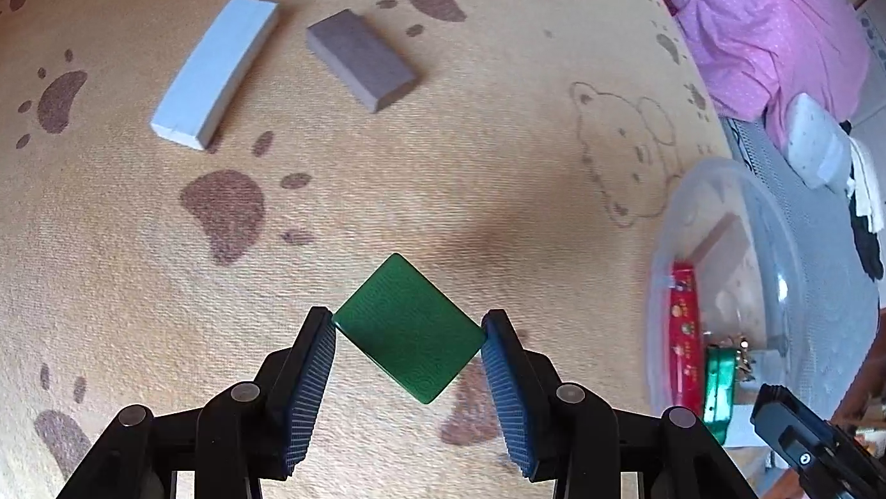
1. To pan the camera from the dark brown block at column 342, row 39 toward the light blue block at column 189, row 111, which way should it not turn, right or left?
Right.
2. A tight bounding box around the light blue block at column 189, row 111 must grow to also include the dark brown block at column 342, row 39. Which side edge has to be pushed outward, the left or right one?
Right.
